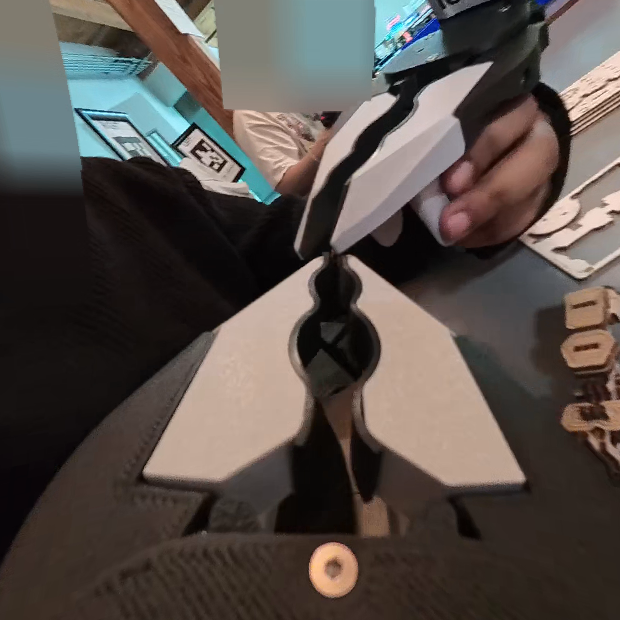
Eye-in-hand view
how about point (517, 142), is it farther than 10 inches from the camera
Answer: no
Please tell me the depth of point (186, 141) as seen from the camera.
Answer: around 69.9 inches
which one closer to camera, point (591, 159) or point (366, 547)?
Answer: point (366, 547)
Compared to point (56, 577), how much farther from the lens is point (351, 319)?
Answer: around 2.0 inches
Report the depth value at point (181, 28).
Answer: around 68.5 inches
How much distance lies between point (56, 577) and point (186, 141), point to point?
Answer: around 76.8 inches
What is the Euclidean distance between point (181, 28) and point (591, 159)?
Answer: around 77.7 inches
